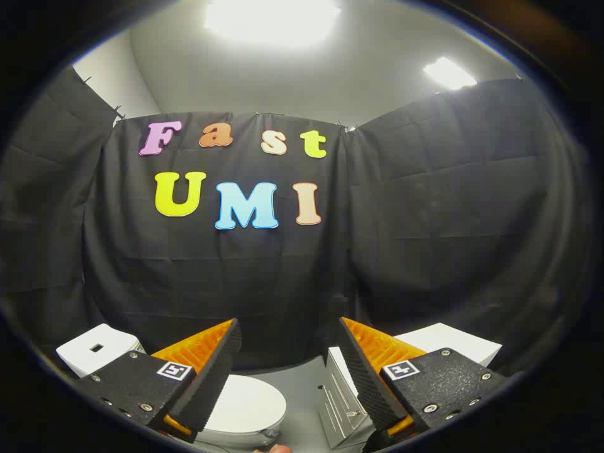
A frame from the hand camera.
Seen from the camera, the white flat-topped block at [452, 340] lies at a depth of 47.4 cm.
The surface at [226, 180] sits 119.6 cm from the camera.
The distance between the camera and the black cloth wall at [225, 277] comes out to 105.1 cm.
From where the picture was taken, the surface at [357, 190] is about 127.9 cm away.
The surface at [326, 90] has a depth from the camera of 222.8 cm.
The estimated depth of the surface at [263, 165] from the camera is 129.3 cm.
